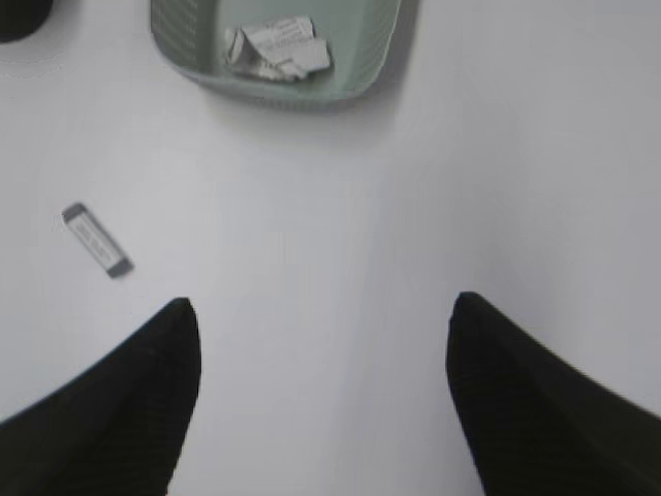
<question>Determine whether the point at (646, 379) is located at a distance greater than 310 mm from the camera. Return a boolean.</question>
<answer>True</answer>
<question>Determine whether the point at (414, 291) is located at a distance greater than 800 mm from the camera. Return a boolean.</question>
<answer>False</answer>
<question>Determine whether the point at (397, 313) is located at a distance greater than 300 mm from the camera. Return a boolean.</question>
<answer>True</answer>
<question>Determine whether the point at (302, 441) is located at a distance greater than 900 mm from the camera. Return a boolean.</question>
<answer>False</answer>
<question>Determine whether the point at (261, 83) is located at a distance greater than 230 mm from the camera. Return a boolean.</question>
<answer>True</answer>
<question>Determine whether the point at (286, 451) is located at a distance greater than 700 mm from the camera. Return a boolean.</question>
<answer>False</answer>
